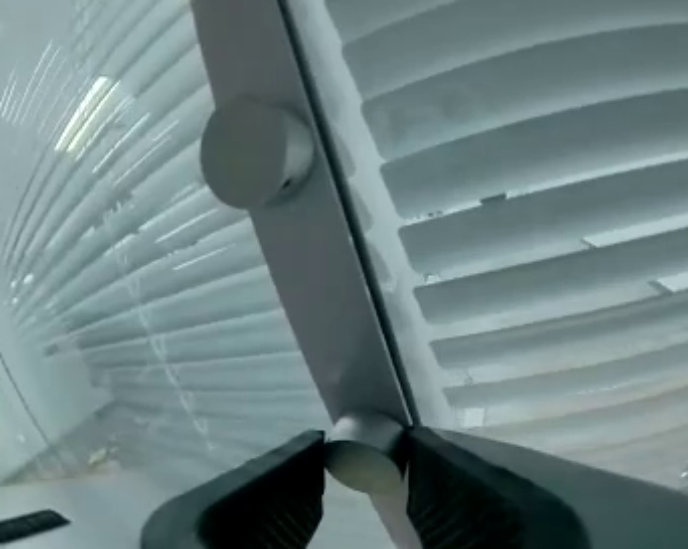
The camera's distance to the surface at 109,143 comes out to 6.1 inches.
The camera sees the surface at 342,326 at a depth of 4.2 inches.
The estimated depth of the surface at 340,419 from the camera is 4.3 inches.
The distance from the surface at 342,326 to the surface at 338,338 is 0.2 inches.
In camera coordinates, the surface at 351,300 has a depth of 4.0 inches.
